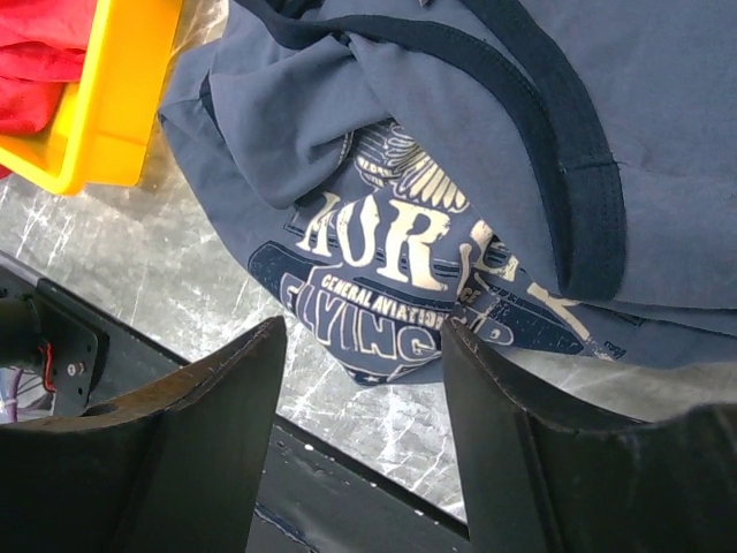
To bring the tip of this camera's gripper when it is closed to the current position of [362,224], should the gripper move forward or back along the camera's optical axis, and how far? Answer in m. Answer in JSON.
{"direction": "forward", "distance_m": 0.064}

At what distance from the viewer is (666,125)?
15.6cm

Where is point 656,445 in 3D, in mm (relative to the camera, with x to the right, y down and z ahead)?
(24, 15, 39)

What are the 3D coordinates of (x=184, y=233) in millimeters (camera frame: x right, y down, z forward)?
(-146, -31, 341)

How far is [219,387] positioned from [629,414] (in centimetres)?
19.8

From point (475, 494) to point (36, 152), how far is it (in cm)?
46.8

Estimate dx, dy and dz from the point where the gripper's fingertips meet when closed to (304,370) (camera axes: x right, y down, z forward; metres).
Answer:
(-0.042, 0.044, 0.145)

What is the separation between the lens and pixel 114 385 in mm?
378

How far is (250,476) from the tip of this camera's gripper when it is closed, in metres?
0.056

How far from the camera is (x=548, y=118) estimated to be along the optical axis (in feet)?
0.553

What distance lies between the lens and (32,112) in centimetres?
39.7

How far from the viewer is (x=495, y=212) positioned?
17.7 cm

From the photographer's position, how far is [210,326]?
0.331 m

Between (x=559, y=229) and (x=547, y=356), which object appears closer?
(x=559, y=229)

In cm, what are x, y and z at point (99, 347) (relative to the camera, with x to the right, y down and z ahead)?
(-23.4, 6.2, 37.8)

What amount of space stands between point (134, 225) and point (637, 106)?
35.8 centimetres

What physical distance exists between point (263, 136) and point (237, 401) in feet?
0.556

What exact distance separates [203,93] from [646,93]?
0.240m

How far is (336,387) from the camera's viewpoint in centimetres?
28.3

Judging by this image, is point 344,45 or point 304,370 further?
point 304,370

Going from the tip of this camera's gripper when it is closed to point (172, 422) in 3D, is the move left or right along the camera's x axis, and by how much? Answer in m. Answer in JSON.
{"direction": "left", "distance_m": 0.027}

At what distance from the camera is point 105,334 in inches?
15.02

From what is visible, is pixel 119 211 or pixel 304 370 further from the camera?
pixel 119 211

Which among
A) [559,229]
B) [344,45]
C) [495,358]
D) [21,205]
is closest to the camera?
[495,358]

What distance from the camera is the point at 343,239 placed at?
0.748 feet

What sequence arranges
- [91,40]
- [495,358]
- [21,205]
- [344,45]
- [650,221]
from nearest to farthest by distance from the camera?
1. [495,358]
2. [650,221]
3. [344,45]
4. [91,40]
5. [21,205]

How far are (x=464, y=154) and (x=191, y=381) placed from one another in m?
0.133
